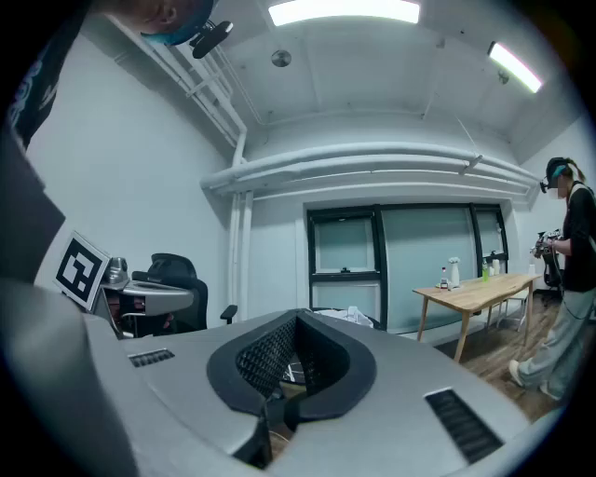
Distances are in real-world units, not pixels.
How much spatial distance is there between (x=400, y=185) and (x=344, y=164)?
76.4cm

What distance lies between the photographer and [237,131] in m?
1.511

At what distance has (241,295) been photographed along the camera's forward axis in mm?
1388

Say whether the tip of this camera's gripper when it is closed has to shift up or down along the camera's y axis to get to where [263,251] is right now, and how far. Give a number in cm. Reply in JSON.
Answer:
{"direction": "down", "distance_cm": 9.6}

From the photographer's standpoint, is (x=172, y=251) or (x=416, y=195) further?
(x=416, y=195)

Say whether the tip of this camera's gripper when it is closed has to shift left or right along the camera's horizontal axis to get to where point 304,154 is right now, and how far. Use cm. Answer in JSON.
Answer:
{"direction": "right", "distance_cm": 7.3}

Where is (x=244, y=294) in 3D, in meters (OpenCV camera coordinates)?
(-0.568, 0.607, 1.403)

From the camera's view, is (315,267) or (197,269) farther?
(315,267)

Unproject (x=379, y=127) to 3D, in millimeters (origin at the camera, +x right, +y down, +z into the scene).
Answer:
(1101, -1492, 1428)

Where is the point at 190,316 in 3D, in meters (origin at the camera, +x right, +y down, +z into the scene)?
(-0.553, 0.403, 0.569)

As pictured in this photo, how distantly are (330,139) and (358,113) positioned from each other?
0.669 metres

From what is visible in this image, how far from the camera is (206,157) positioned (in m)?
1.475

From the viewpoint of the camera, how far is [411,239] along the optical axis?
1501mm

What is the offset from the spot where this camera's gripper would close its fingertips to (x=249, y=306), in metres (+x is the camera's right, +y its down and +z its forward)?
(-0.581, 0.773, 1.468)

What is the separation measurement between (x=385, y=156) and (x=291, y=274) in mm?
1538

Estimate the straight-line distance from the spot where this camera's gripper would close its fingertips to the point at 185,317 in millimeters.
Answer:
804

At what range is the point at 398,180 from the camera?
135.9 cm

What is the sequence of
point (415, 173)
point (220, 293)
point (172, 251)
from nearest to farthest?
point (172, 251), point (415, 173), point (220, 293)

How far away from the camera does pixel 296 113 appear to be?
168.6 centimetres

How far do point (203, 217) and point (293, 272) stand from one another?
4.072ft

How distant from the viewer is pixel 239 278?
1.454 m

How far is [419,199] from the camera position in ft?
4.571

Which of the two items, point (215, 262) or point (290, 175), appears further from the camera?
point (215, 262)

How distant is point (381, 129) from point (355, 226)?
1.392 metres

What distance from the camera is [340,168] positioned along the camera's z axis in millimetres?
1235

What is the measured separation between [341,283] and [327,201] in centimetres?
101.2

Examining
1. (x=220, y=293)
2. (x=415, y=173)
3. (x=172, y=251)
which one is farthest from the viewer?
(x=220, y=293)
